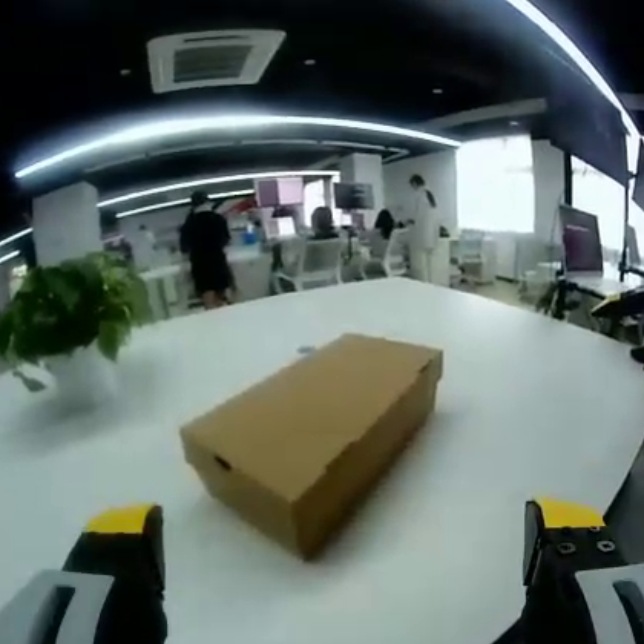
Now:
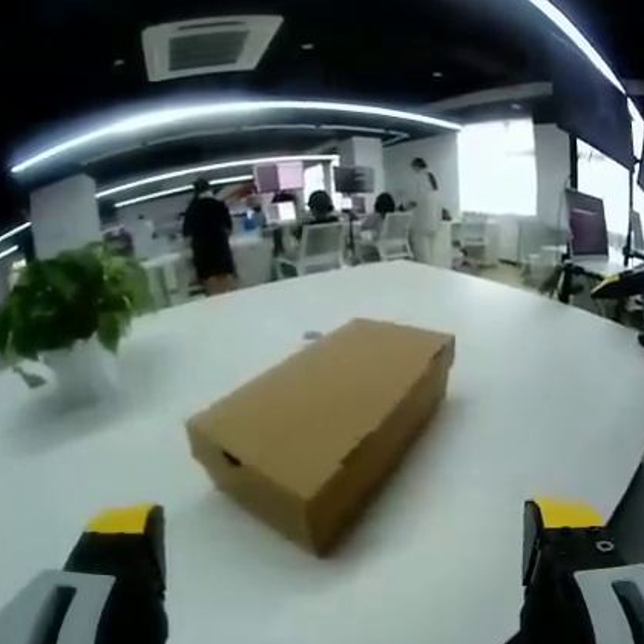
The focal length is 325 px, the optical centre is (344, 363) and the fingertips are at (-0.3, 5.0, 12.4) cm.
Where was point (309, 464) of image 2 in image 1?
[296, 469]
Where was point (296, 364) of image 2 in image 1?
[288, 376]
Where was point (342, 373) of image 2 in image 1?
[331, 385]
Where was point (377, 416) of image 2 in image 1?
[362, 426]
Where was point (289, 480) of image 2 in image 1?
[276, 484]
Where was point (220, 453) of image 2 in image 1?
[212, 458]
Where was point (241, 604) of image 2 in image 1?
[231, 604]
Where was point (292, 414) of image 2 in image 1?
[281, 423]
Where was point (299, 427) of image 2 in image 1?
[288, 435]
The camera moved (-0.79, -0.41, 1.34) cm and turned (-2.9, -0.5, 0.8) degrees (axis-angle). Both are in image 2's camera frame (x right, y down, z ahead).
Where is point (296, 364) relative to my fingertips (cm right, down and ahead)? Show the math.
Match in image 1: (288, 376)
Lens distortion: small
Without the rotation = (288, 376) rotated by (2.9, 0.5, -0.8) degrees = (291, 360)
Shift in x = 291 - 296 = -5 px, too small to triangulate
Estimated depth ~ 36.2 cm
Right of the camera = (x - centre x) * depth / focal length = (296 - 344) * 36.2 / 325 = -5.3 cm
Down from the camera = (y - centre y) * depth / focal length = (364 - 363) * 36.2 / 325 = 0.1 cm
From the fingertips = (right, down, depth) - fingertips = (-5.3, 0.1, 36.2) - (-0.3, 5.0, 12.4) = (-5.0, -4.9, 23.8) cm
Is that point where the fingertips would close? no
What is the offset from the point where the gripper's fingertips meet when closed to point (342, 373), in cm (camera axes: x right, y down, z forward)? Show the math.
Match in image 1: (331, 385)
Lens distortion: small
Without the rotation = (331, 385) rotated by (2.9, 0.5, -0.8) degrees = (334, 369)
Shift in x = 334 - 342 = -8 px, too small to triangulate
Estimated depth ~ 34.0 cm
Right of the camera = (x - centre x) * depth / focal length = (342 - 344) * 34.0 / 325 = -0.2 cm
Down from the camera = (y - centre y) * depth / focal length = (373 - 363) * 34.0 / 325 = 1.0 cm
From the fingertips = (right, down, depth) - fingertips = (-0.2, 1.0, 34.0) - (-0.3, 5.0, 12.4) = (0.1, -4.0, 21.6) cm
Is that point where the fingertips would close? no
